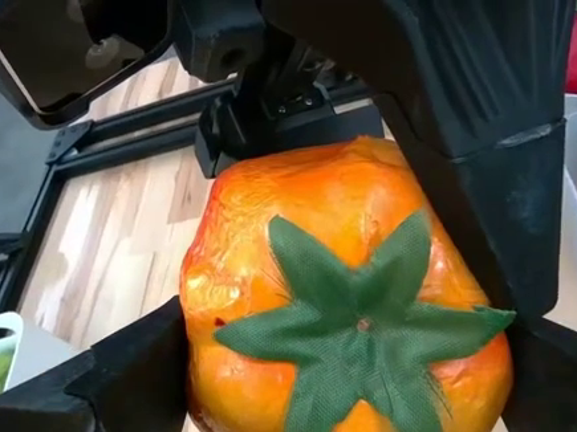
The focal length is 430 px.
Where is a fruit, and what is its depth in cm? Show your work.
Position in the image: (330, 382)
Opposite edges: (183, 307), (474, 307)
Apparent span = 474 - 183 = 291 px
True span: about 5.2 cm
Depth = focal length * true span / apparent span = 430 * 5.2 / 291 = 7.7 cm
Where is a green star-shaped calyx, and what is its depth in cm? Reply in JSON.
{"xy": [364, 337], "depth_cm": 7.3}
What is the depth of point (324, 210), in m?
0.075
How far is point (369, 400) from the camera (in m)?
0.072
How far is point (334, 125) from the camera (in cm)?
14.1
